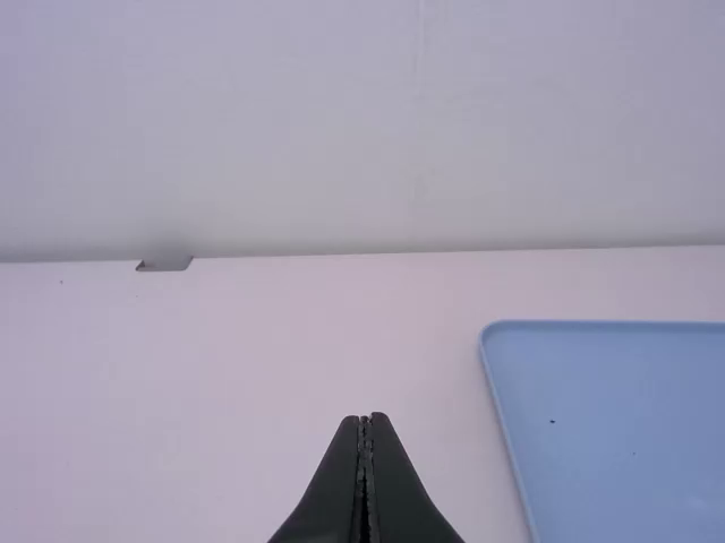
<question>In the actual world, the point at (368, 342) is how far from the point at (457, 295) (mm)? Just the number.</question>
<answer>126</answer>
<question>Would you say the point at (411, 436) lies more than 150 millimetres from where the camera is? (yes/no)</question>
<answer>yes</answer>
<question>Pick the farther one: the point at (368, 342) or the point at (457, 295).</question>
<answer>point at (457, 295)</answer>
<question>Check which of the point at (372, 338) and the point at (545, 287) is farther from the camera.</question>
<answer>point at (545, 287)</answer>
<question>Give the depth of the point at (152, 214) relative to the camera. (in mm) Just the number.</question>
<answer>577</answer>
